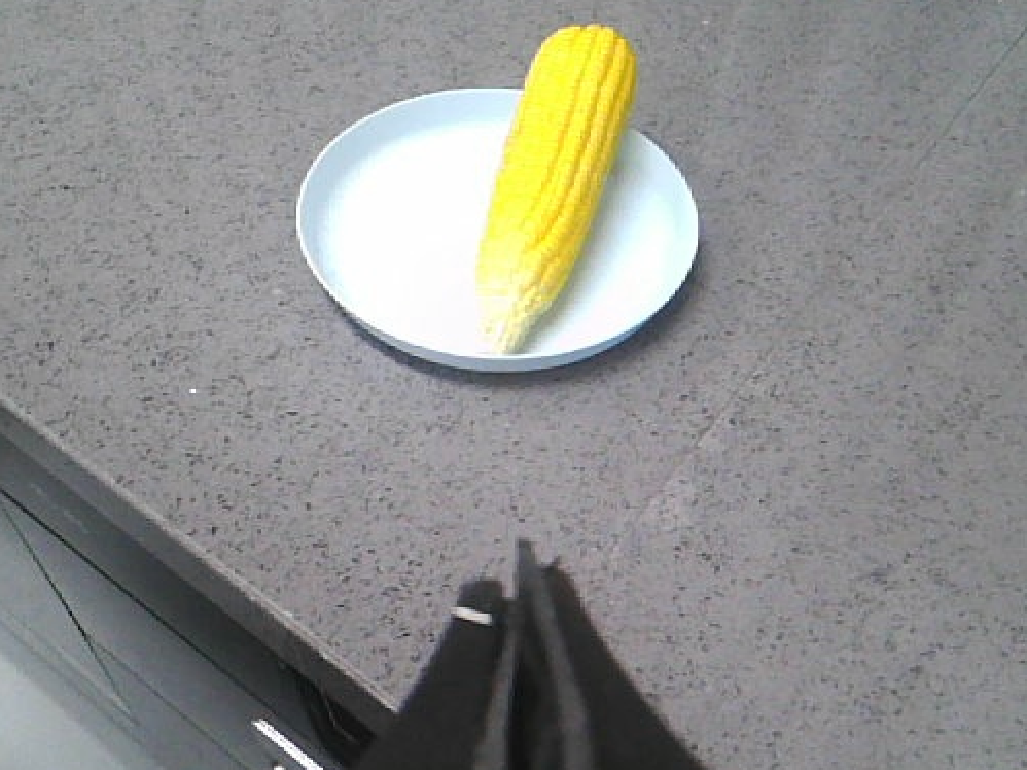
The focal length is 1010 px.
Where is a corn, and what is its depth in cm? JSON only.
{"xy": [579, 89], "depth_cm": 46.4}
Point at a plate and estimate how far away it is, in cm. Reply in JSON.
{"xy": [396, 192], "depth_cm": 49.6}
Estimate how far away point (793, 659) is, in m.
0.354
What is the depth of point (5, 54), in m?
0.559
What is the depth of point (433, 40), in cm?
59.1
